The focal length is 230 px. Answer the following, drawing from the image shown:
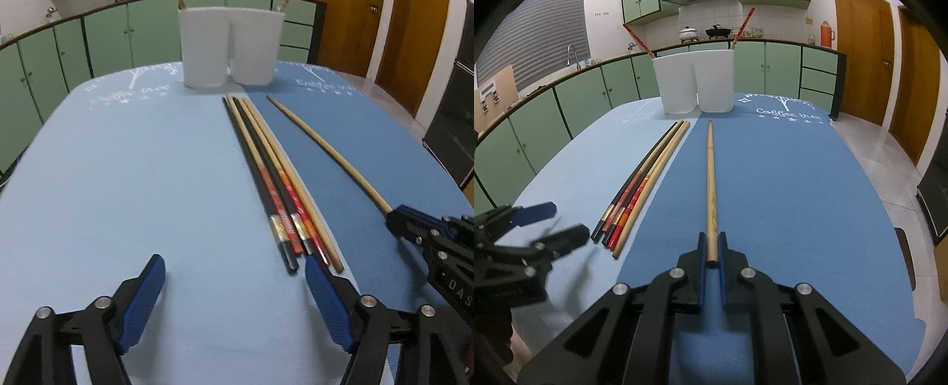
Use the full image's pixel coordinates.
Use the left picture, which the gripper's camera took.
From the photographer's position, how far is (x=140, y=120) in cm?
24.4

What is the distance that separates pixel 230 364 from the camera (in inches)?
3.63

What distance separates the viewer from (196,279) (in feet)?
0.410

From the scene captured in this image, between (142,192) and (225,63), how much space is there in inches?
9.34

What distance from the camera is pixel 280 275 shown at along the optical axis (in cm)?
12.9

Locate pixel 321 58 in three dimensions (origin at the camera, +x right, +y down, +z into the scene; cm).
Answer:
(98.5, -154.9, 216.8)

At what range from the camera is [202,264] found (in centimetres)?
13.2

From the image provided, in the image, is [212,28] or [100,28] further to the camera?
[100,28]

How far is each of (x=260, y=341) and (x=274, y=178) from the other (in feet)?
0.392

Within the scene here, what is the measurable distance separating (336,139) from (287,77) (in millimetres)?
203

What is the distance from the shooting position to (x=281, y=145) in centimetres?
21.8

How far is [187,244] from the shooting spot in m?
0.141

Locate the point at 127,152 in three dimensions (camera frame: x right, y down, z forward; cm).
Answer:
(-10.7, -3.9, 20.2)

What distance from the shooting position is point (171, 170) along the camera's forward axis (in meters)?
0.187

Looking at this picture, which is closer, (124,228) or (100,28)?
(124,228)

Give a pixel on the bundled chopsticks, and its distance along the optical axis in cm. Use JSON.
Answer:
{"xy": [272, 180], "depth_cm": 18.0}

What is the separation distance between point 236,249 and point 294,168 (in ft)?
0.310

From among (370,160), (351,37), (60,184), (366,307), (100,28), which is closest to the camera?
(366,307)
